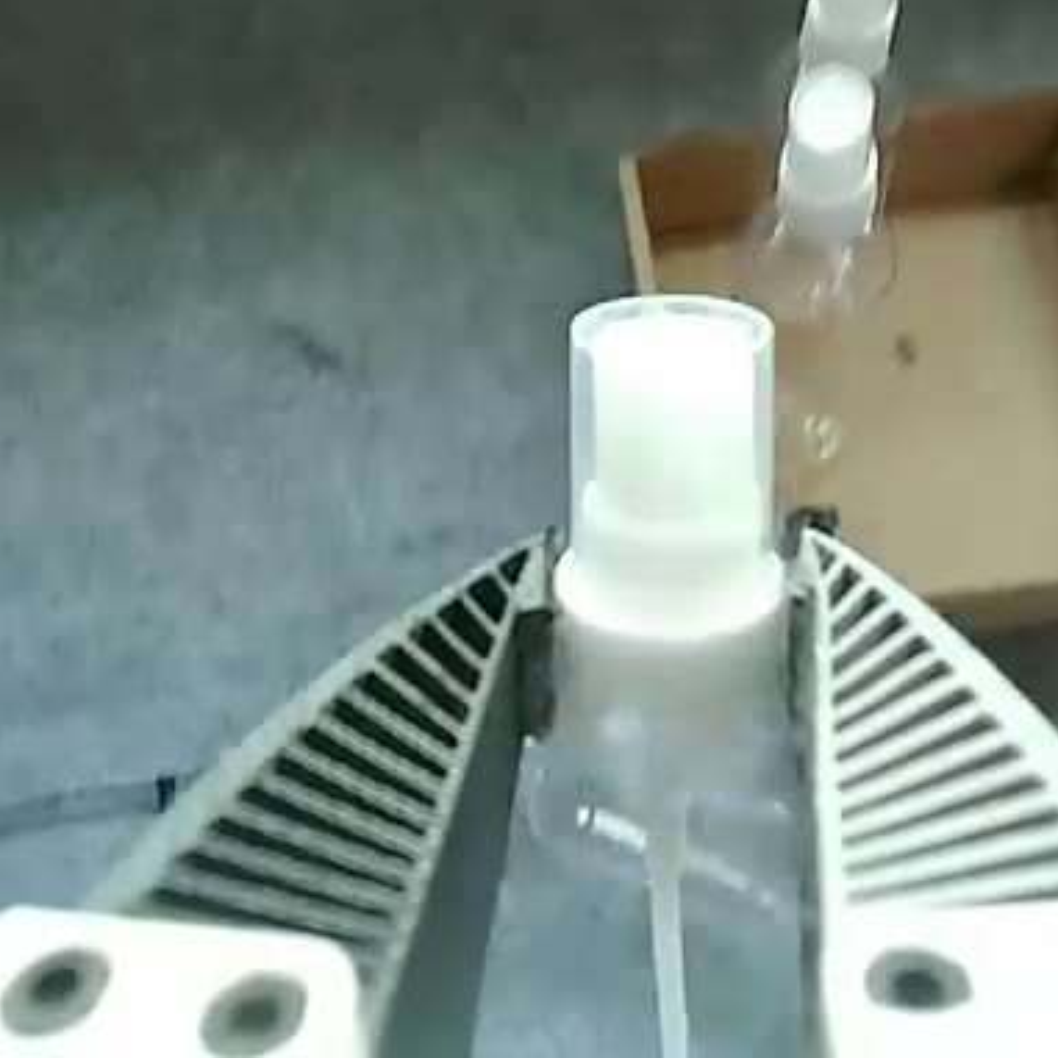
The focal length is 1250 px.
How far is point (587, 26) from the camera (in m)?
0.47
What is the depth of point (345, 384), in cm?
40.2
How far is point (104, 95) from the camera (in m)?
0.47
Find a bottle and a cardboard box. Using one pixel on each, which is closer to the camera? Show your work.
Bottle: pixel (801, 273), depth ≈ 31.0 cm
Cardboard box: pixel (1048, 459), depth ≈ 37.8 cm
Comparison: 31.0 < 37.8
Answer: bottle
